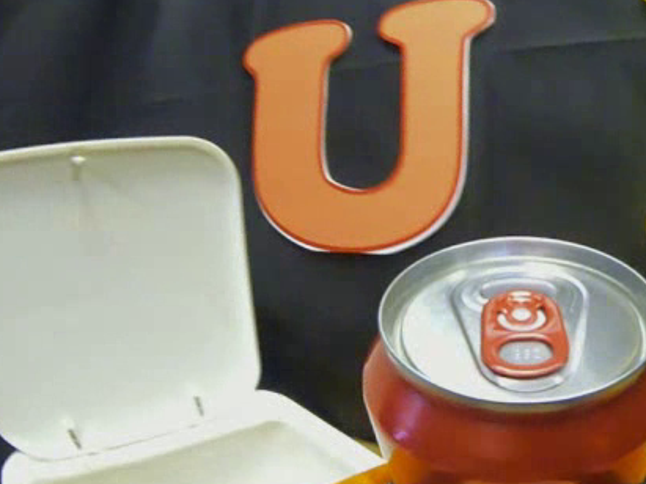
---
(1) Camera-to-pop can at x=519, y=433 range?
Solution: 8 centimeters
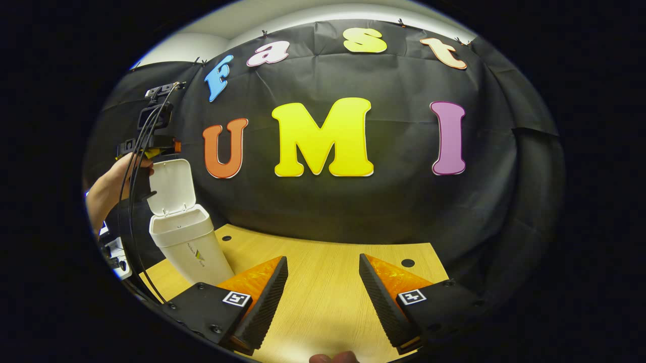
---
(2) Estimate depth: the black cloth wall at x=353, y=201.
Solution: 55 centimeters
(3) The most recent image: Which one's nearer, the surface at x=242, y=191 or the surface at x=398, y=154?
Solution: the surface at x=398, y=154
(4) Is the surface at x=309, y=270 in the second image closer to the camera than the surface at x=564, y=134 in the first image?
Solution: no
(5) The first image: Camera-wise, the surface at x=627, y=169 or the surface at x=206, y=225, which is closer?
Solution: the surface at x=206, y=225
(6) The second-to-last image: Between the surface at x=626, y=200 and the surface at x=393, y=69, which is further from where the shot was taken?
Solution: the surface at x=393, y=69
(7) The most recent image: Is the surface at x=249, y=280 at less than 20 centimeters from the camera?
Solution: yes
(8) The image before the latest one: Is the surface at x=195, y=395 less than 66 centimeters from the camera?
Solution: yes
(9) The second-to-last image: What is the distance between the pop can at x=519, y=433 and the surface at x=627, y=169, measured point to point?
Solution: 39 centimeters
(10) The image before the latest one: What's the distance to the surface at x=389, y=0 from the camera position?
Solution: 50 centimeters
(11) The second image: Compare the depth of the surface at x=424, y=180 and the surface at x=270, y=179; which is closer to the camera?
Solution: the surface at x=424, y=180
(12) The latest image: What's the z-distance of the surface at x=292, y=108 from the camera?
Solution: 52 centimeters
